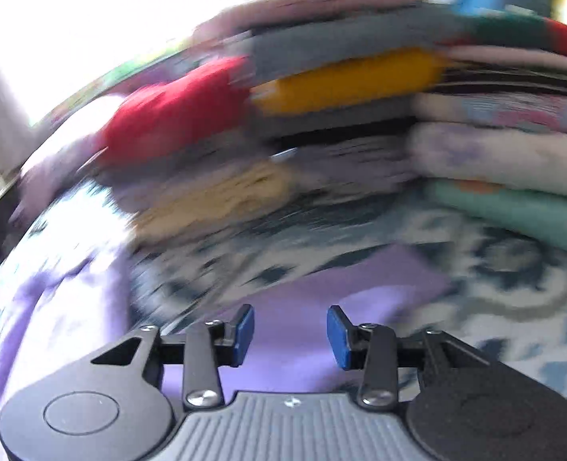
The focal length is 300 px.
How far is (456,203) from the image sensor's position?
0.865 ft

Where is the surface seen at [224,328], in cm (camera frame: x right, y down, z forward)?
(-2.0, 3.3, 9.5)

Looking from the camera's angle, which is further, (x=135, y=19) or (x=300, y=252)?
(x=135, y=19)

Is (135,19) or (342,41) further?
(135,19)

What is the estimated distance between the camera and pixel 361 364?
8.6cm

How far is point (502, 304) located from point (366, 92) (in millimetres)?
225

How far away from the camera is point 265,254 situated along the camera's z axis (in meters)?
0.30

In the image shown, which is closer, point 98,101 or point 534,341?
point 534,341

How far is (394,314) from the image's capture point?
19.8cm

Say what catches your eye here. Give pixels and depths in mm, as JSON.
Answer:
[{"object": "quilt", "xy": [513, 291], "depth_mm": 171}, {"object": "cream knit", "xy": [222, 198], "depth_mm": 362}, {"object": "lilac garment", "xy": [306, 331], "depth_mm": 213}]

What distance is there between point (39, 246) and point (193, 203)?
2.031ft

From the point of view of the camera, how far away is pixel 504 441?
3.2 centimetres

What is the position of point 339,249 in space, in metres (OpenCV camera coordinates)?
(0.052, 0.017, 0.271)

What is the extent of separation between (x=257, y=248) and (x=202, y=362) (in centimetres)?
24.0

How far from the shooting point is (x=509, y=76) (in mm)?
191

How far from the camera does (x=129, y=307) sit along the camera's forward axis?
11.87 inches

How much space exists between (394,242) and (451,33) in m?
0.21

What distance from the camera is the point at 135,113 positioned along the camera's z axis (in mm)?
286
